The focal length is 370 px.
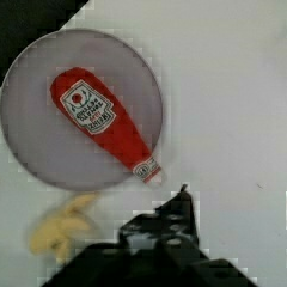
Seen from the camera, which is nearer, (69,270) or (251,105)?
(69,270)

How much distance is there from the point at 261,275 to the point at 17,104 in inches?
17.12

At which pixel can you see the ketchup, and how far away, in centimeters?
[103,122], 50.0 centimeters

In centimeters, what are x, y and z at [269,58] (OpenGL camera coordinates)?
(19.2, 13.0, -54.9)

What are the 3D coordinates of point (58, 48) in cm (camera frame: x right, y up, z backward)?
(-12.0, 13.6, -53.8)

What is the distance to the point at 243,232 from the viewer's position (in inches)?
21.51

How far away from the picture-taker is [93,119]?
50.0cm

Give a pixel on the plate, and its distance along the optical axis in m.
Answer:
[32, 140], 0.555 m

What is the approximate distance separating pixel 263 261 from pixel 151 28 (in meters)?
0.387

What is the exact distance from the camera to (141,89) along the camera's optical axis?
0.543 m

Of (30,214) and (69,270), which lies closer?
(69,270)

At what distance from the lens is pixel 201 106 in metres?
0.553

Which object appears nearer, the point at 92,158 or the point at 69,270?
the point at 69,270

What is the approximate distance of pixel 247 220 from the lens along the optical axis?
54.6 centimetres

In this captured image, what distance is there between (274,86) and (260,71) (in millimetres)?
32

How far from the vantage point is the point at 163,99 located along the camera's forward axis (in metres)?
0.551

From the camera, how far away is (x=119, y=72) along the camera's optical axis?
54.2 centimetres

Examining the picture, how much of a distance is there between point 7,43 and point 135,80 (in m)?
0.906

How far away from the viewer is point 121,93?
1.777 feet
